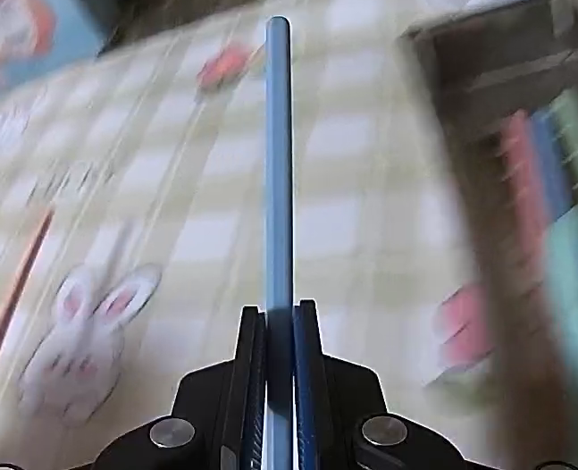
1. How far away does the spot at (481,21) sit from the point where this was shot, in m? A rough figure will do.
Approx. 0.26 metres
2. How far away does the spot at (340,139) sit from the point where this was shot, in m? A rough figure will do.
Approx. 0.30 metres
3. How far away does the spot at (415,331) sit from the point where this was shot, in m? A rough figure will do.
Approx. 0.21 metres
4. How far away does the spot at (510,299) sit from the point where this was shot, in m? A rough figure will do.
Approx. 0.20 metres
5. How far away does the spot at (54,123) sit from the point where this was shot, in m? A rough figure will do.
Approx. 0.45 metres
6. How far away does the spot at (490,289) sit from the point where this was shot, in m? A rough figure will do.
Approx. 0.21 metres
